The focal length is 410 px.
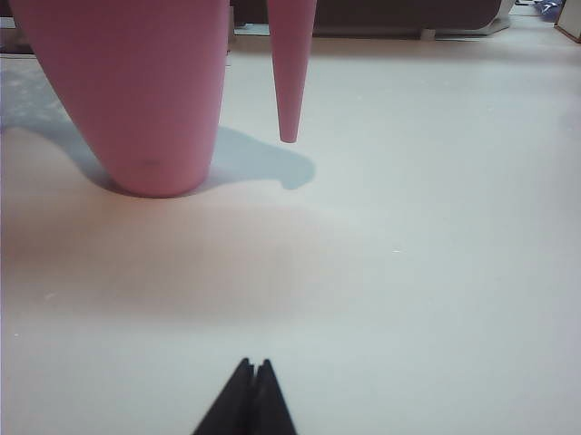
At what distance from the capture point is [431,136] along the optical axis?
17.20 inches

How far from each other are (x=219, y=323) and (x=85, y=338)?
76 mm

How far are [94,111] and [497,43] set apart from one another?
0.675m

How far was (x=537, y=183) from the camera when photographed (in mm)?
368

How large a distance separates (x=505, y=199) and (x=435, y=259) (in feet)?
0.348

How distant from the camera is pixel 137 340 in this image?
9.36 inches

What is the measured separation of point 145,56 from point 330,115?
262 mm

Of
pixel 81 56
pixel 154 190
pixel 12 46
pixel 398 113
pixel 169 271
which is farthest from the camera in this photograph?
pixel 12 46

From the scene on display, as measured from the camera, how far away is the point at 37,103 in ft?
1.621

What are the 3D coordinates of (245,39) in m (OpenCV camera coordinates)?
(-0.086, -0.304, 0.710)

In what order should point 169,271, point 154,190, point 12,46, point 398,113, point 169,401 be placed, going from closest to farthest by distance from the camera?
1. point 169,401
2. point 169,271
3. point 154,190
4. point 398,113
5. point 12,46

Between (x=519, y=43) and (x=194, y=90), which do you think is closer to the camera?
(x=194, y=90)

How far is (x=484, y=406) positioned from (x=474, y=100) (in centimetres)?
40.9

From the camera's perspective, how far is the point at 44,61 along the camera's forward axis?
0.859 ft

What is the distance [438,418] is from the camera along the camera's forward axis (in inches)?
8.04

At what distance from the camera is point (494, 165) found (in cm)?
39.2

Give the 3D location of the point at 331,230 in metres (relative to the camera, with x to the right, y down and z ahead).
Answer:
(0.028, 0.011, 0.315)

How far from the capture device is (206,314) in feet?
0.828

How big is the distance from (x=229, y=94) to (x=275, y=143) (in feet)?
0.463

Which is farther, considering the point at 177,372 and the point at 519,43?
the point at 519,43

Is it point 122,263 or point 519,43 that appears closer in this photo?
point 122,263

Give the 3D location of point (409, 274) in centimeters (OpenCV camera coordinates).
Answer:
(7.7, 3.9, 28.0)

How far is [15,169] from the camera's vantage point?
0.380 meters
